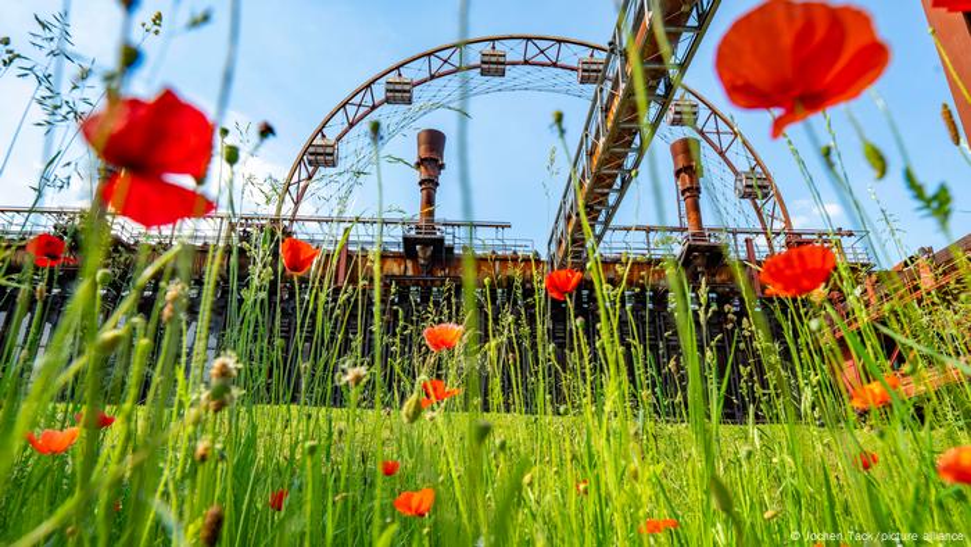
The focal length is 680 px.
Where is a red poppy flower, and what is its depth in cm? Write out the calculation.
Pixel: (153, 157)
Opposite edges: (129, 99), (176, 220)
Span in the image = √((176 − 129)² + (220 − 99)²) = 130 px
Actual span ≈ 7.0 cm
Depth = focal length × actual span / span in the image = 680 × 7.0 / 130 = 36.6 cm
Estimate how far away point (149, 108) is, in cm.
36.7
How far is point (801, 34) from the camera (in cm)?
37.3
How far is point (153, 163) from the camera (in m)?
0.369
